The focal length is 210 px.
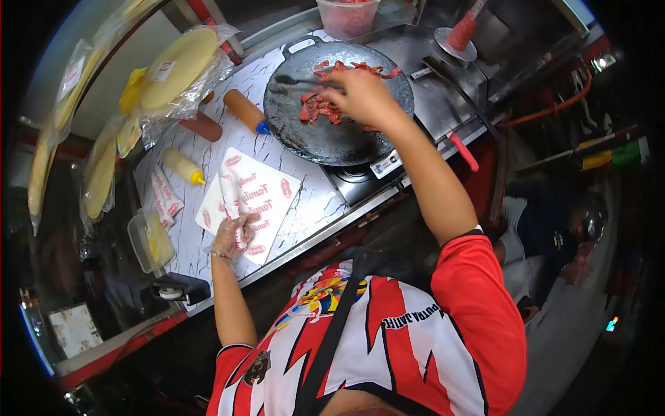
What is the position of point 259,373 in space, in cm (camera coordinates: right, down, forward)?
(-9.4, 21.5, 20.9)

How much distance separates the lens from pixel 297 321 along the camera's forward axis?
31.9 cm

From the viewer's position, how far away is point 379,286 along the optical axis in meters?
0.367

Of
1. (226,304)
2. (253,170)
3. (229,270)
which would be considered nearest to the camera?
(226,304)

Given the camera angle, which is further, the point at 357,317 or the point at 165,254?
the point at 165,254

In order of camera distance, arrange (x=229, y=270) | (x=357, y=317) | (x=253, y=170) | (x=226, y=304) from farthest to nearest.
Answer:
(x=253, y=170)
(x=229, y=270)
(x=226, y=304)
(x=357, y=317)

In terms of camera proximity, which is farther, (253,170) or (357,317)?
(253,170)

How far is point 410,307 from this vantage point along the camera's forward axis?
0.266 metres

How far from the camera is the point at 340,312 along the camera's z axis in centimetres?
30.8

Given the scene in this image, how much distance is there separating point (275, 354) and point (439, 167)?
1.172 ft

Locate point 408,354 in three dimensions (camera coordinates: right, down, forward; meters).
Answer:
(0.086, 0.158, 0.183)

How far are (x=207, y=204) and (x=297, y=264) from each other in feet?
1.947

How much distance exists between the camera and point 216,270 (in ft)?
1.502

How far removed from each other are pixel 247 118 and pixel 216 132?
12.0 cm

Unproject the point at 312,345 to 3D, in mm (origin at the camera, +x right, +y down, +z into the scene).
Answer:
(-24, 184, 249)

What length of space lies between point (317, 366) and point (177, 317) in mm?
627

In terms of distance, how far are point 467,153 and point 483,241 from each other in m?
0.350

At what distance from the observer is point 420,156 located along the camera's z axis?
0.285 m

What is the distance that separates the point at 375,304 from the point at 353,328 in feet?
0.196

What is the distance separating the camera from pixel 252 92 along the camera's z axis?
0.570 meters

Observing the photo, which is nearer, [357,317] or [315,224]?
[357,317]

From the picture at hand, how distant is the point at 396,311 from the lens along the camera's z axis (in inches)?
10.33

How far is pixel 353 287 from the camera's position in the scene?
1.236ft
